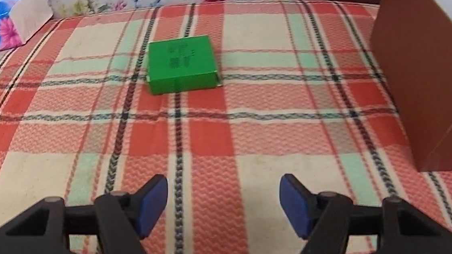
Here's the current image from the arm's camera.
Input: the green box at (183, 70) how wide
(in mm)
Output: 62 millimeters.
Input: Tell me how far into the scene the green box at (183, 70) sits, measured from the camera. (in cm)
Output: 25.6 centimeters.
